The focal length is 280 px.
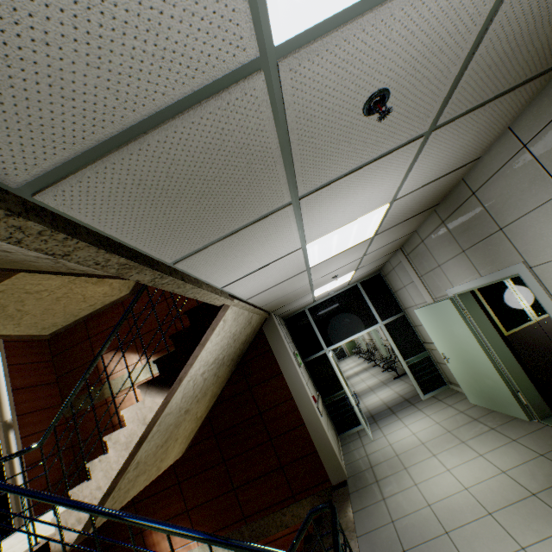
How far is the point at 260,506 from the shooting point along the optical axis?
5070mm

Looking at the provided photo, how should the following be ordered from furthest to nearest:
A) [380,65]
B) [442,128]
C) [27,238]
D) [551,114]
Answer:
[551,114] > [442,128] > [380,65] > [27,238]

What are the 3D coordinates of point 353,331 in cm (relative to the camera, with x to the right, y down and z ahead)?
(205, 148, 734)

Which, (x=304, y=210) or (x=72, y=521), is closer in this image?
(x=304, y=210)

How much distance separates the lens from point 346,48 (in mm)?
1017

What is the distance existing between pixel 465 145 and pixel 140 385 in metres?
3.99

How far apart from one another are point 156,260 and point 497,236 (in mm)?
3529

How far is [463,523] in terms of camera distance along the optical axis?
298 cm

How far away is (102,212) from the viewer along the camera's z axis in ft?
3.99

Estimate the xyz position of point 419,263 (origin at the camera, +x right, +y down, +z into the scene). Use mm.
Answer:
(2699, -235, 5188)

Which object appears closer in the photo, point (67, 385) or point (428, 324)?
point (428, 324)

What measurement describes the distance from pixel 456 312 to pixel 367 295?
2985 mm

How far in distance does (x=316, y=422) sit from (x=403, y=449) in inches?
63.1

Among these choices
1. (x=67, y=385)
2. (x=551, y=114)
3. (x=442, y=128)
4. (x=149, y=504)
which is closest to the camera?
(x=442, y=128)

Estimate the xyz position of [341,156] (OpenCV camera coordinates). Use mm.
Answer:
(389, -713, 1647)

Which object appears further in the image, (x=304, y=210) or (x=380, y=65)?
(x=304, y=210)

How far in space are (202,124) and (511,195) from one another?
306cm

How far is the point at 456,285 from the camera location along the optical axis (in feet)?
14.3

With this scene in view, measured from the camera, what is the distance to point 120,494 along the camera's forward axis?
3.40 metres

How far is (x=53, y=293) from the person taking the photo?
16.0 ft

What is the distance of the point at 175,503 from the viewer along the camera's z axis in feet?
17.4

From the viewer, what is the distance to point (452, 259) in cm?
412

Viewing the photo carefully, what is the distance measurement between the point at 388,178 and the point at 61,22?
2154 mm
